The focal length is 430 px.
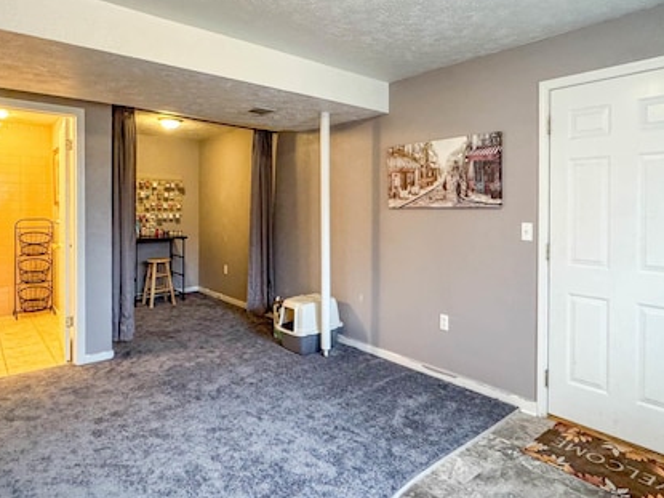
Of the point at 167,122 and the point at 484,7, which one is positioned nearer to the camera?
the point at 484,7

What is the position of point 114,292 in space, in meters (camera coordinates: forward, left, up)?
(4.14, 2.01, -0.40)

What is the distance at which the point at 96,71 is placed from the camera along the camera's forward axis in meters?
2.61

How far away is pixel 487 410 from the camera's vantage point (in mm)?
2807

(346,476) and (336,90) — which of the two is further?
(336,90)

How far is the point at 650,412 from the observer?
2294mm

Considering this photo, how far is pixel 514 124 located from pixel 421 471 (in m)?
2.17

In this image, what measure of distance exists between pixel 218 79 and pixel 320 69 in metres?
0.80

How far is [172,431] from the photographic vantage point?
259 centimetres

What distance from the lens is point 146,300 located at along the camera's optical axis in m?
6.08

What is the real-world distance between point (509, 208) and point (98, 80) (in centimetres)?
278

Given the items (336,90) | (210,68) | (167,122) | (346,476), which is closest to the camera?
(346,476)

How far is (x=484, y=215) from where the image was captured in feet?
9.89

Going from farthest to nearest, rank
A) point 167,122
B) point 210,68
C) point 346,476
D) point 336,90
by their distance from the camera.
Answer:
point 167,122, point 336,90, point 210,68, point 346,476

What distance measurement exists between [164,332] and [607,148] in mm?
4285

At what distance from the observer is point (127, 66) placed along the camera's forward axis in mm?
2526

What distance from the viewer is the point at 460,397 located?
3.00m

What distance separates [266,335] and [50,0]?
10.7 feet

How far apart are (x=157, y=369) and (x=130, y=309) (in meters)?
0.91

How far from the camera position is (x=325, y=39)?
2.71 metres

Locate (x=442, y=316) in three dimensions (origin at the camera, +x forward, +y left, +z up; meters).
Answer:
(3.34, -0.86, -0.52)

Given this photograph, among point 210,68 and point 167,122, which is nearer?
point 210,68

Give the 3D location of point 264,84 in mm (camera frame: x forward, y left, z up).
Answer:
(2884, 437, 1089)
